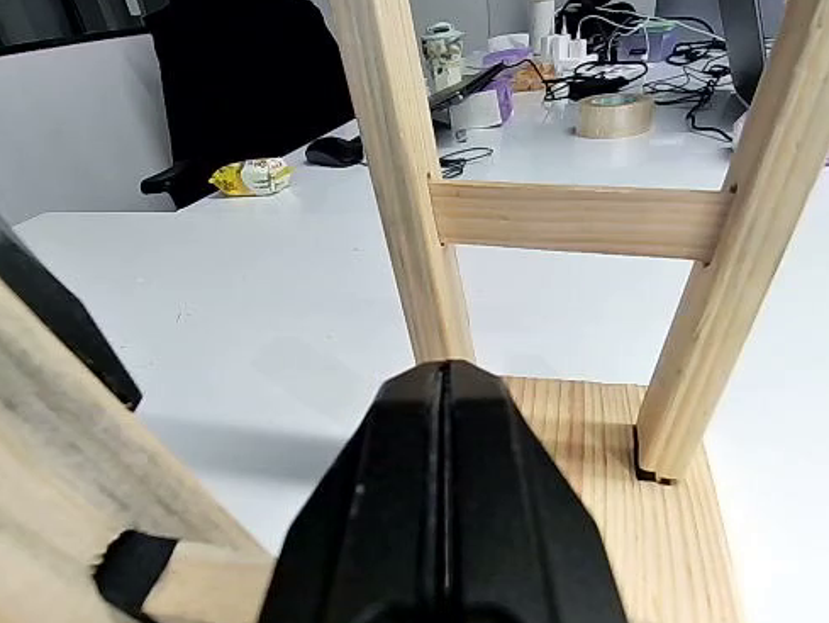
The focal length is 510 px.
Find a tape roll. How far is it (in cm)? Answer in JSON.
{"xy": [606, 116], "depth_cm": 76.5}
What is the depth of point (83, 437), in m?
0.07
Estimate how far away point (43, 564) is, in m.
0.07
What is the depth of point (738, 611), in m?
0.19
